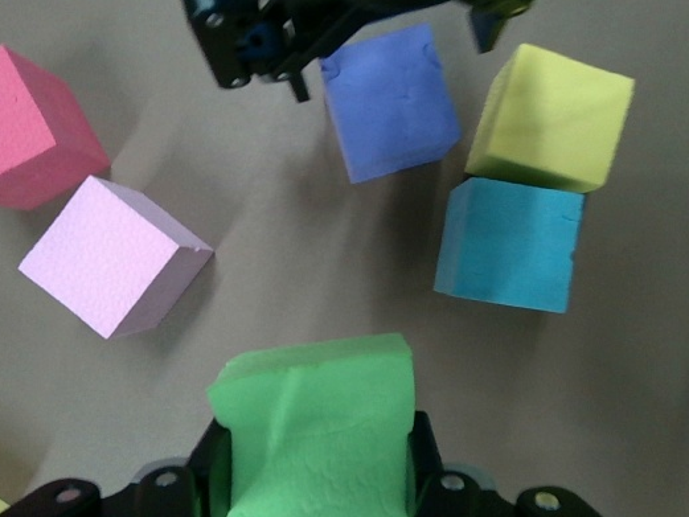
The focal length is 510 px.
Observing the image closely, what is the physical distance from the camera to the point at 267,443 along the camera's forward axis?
13.7 cm

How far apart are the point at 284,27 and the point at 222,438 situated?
129 mm

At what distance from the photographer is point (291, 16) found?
0.516ft

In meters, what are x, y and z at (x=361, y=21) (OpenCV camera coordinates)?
(0.005, -0.072, 0.155)

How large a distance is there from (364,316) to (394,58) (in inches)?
5.87

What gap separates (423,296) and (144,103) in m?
0.213

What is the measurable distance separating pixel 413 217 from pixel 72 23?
0.249m

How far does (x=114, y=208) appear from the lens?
0.260m

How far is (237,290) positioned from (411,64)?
166 millimetres

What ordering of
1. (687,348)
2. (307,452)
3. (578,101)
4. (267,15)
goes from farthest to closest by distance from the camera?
(687,348)
(578,101)
(267,15)
(307,452)

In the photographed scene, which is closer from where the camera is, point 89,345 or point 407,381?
point 407,381

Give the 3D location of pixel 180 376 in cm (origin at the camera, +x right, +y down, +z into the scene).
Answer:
(-10.2, 7.3, 31.9)

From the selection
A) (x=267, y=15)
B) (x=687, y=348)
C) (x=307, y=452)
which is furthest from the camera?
(x=687, y=348)

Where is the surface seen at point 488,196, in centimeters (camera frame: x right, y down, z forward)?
(7.3, -3.1, 25.8)

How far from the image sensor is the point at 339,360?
0.457ft

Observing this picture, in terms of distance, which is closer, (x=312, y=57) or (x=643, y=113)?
(x=312, y=57)

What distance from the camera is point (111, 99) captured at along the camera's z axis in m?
0.324

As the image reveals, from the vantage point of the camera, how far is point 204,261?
31.4 centimetres

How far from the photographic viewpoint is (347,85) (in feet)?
0.854

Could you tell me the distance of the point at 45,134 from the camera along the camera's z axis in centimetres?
26.5

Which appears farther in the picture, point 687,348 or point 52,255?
point 687,348

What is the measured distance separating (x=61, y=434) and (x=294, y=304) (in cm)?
16.7

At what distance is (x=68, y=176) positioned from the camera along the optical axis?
1.011 ft
